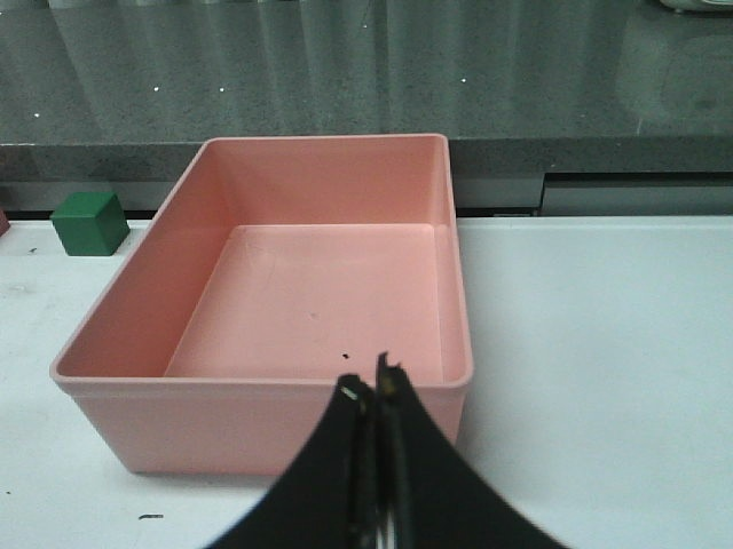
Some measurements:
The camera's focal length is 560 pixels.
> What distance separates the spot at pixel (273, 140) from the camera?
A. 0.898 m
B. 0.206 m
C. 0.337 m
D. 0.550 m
D
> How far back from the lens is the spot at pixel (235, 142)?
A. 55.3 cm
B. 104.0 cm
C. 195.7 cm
A
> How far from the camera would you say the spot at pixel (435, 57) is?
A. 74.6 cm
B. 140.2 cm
A
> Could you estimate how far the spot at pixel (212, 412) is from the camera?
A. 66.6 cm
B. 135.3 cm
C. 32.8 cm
C
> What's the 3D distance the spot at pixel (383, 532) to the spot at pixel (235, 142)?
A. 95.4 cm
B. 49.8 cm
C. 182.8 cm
B
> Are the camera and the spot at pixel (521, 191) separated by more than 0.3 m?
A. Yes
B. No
A
